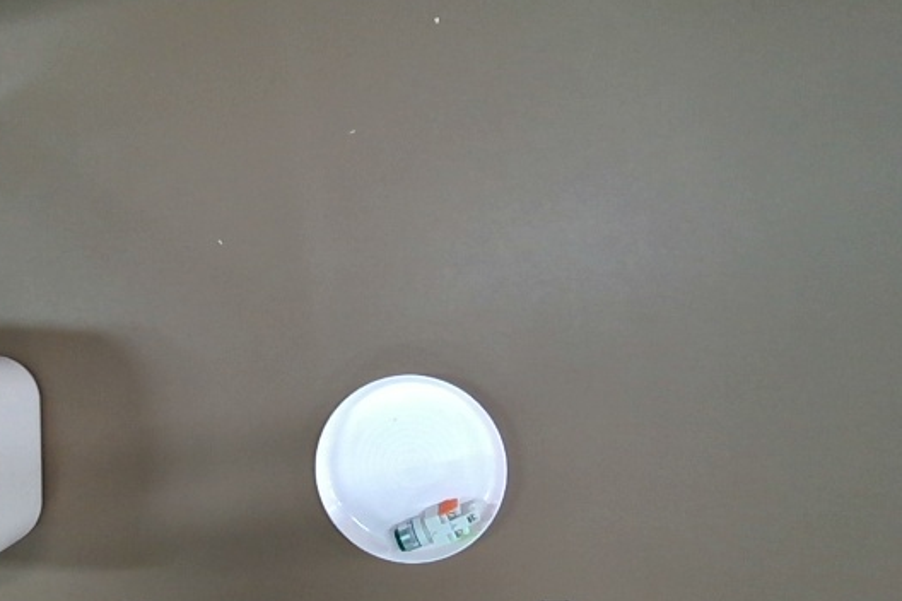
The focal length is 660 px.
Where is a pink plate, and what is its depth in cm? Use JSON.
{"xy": [409, 451], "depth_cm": 64.6}
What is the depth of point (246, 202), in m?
0.646
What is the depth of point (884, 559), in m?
0.615
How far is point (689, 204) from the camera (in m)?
0.606
